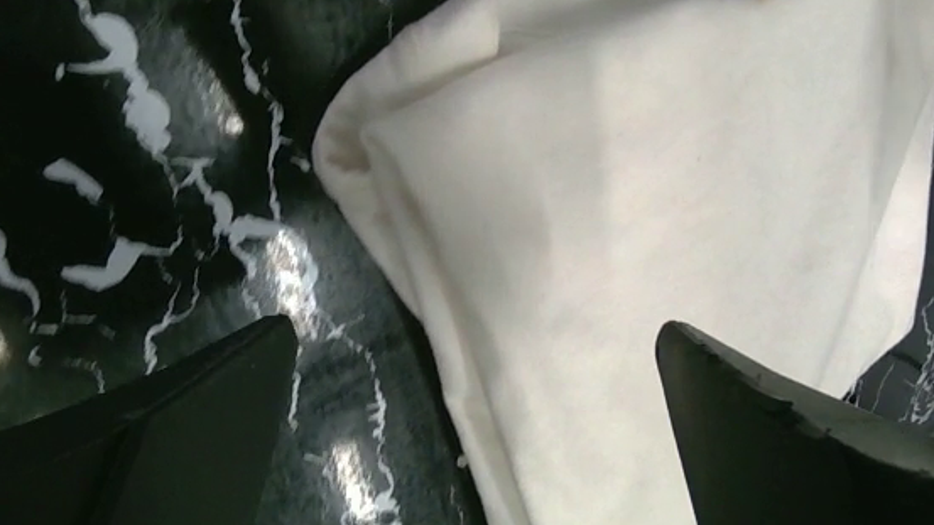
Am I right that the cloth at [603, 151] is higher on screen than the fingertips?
yes
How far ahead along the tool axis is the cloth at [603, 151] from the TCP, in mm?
52 mm
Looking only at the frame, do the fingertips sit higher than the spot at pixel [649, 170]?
no
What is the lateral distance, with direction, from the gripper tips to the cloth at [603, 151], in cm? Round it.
right by 3 cm
